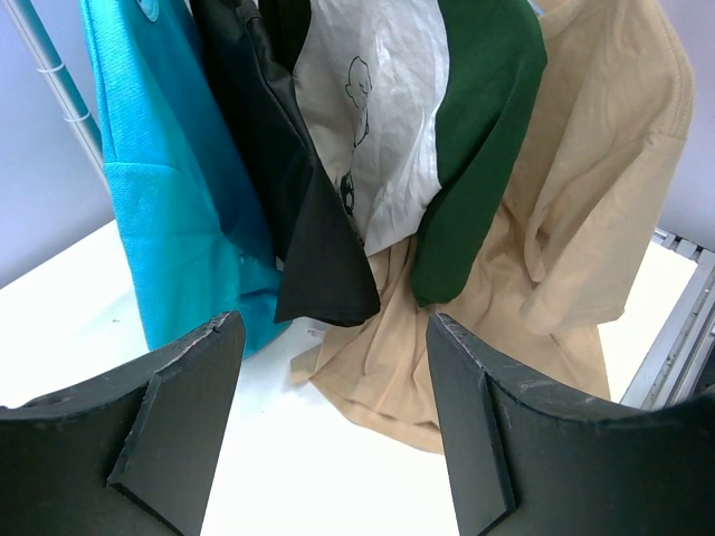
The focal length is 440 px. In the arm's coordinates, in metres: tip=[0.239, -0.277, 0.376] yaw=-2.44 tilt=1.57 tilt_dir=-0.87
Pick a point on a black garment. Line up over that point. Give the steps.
Black garment: pixel (329, 284)
Going straight down, the gripper lands at: (348, 521)
Error right in the image ≈ -0.016 m
Error up in the image ≈ 0.144 m
Image right, in the arm's axes = (cos(yaw), sin(yaw)) = (cos(-2.44), sin(-2.44)) = (-0.764, -0.645)
Image up, in the arm's axes = (-sin(yaw), cos(yaw)) = (0.645, -0.764)
Move = error right × image right + error up × image up = -0.016 × (-0.764, -0.645) + 0.144 × (0.645, -0.764) = (0.105, -0.100) m
New position = tip + move = (0.239, -0.277) + (0.105, -0.100) = (0.344, -0.377) m
Length of the move = √(0.105² + (-0.100)²) = 0.145 m
Lined up already (within 0.02 m)? 0.145 ≥ 0.02, so no
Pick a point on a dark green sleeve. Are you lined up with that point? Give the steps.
Dark green sleeve: pixel (497, 55)
Going straight down, the gripper lands at: (348, 521)
Error right in the image ≈ 0.105 m
Error up in the image ≈ 0.225 m
Image right, in the arm's axes = (cos(yaw), sin(yaw)) = (cos(-2.44), sin(-2.44)) = (-0.764, -0.645)
Image up, in the arm's axes = (-sin(yaw), cos(yaw)) = (0.645, -0.764)
Move = error right × image right + error up × image up = 0.105 × (-0.764, -0.645) + 0.225 × (0.645, -0.764) = (0.065, -0.240) m
New position = tip + move = (0.239, -0.277) + (0.065, -0.240) = (0.304, -0.517) m
Length of the move = √(0.065² + (-0.240)²) = 0.249 m
Lined up (within 0.02 m)? 0.249 ≥ 0.02, so no
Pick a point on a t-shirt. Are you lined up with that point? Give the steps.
T-shirt: pixel (194, 233)
Going straight down, the gripper lands at: (348, 521)
Error right in the image ≈ -0.100 m
Error up in the image ≈ 0.121 m
Image right, in the arm's axes = (cos(yaw), sin(yaw)) = (cos(-2.44), sin(-2.44)) = (-0.764, -0.645)
Image up, in the arm's axes = (-sin(yaw), cos(yaw)) = (0.645, -0.764)
Move = error right × image right + error up × image up = -0.100 × (-0.764, -0.645) + 0.121 × (0.645, -0.764) = (0.154, -0.028) m
New position = tip + move = (0.239, -0.277) + (0.154, -0.028) = (0.393, -0.305) m
Length of the move = √(0.154² + (-0.028)²) = 0.157 m
Lined up (within 0.02 m)? 0.157 ≥ 0.02, so no
